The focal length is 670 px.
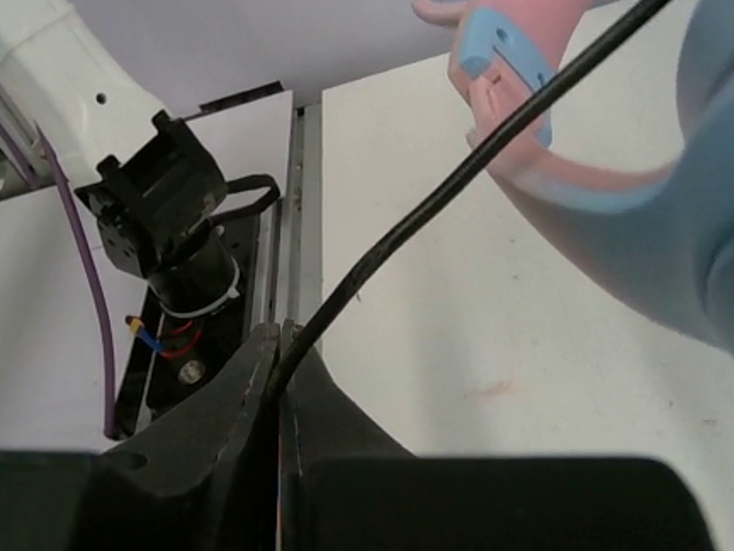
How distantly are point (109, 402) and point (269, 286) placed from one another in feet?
0.47

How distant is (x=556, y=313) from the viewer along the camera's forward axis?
0.42 m

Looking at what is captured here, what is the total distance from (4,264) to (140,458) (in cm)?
67.4

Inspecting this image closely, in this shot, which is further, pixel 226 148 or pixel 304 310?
pixel 226 148

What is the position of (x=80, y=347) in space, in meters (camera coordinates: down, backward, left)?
(0.059, -0.523, 0.233)

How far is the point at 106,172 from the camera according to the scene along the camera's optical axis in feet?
1.26

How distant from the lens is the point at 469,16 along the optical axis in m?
0.15

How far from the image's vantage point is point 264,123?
68.2 centimetres

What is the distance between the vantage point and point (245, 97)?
730mm

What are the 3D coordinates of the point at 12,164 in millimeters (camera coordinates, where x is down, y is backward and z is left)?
(-130, -740, 414)

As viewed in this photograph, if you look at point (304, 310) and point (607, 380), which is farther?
point (304, 310)

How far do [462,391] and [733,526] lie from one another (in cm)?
14.4

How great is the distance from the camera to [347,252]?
1.677ft

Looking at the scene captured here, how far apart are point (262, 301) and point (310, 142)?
0.22m

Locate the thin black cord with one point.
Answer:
(512, 123)

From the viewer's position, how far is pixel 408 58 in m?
0.71

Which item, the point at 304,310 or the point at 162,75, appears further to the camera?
the point at 162,75

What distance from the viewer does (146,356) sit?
484 mm
